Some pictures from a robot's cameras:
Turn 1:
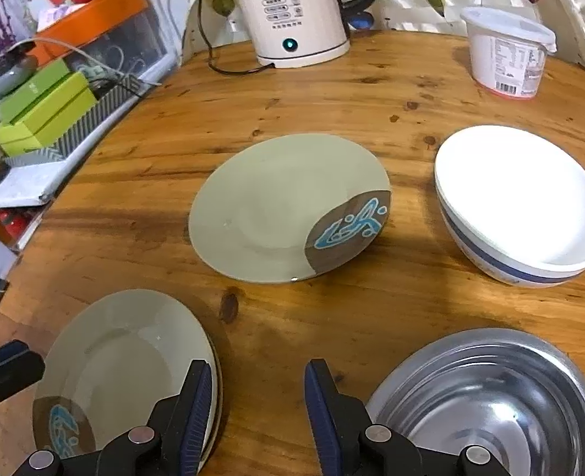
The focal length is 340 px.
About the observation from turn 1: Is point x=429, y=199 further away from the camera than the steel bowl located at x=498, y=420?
Yes
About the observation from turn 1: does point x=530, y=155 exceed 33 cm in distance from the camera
No
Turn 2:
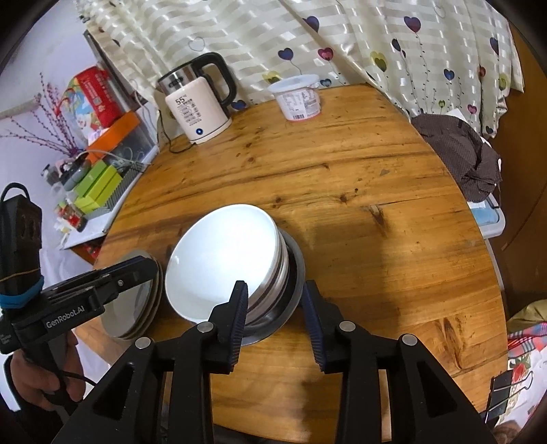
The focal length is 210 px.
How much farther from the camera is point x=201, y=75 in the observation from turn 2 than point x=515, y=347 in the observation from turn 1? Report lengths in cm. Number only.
30.5
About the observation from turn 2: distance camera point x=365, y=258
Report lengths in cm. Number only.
20.0
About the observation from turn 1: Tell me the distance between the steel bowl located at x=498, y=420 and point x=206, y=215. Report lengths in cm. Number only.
23.8
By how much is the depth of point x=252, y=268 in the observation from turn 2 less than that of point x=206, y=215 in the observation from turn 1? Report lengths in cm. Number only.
9.2
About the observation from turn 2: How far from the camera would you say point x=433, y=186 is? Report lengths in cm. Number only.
21.2
